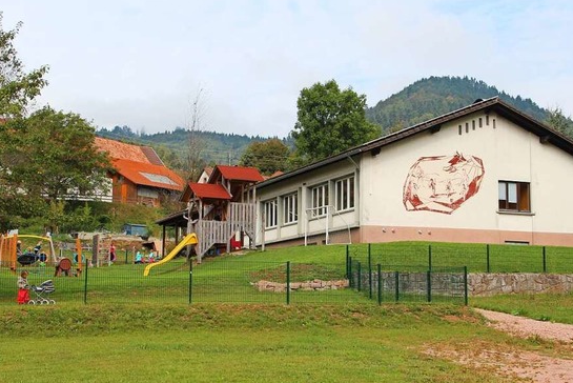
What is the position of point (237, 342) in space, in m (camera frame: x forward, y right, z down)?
(17.61, -1.11, 3.38)

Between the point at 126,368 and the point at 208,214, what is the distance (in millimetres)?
26562

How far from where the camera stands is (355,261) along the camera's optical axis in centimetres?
2648

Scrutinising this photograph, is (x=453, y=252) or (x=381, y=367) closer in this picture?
(x=381, y=367)

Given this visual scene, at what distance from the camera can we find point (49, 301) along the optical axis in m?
22.2

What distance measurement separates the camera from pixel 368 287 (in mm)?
24012

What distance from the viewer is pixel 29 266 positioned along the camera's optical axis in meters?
34.6

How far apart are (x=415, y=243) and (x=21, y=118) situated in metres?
15.6

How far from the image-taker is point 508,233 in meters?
36.4

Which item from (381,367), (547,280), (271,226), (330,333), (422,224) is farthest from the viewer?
(271,226)

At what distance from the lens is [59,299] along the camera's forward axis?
23.2 meters

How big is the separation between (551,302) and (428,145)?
11972 millimetres

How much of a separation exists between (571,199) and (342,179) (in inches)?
445

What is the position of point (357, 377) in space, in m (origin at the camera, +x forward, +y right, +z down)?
(12.97, 1.18, 3.07)

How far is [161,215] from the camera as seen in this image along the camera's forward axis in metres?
76.2

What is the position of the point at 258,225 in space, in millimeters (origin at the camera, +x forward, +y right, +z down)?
(46100, -1665, 2006)

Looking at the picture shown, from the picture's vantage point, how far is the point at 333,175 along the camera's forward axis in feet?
123

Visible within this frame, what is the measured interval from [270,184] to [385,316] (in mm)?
23216

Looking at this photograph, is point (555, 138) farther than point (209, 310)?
Yes

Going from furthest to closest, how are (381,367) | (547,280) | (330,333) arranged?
1. (547,280)
2. (330,333)
3. (381,367)

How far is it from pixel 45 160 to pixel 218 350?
39.3 ft

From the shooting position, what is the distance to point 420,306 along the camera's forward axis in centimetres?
2209

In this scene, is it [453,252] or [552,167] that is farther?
[552,167]
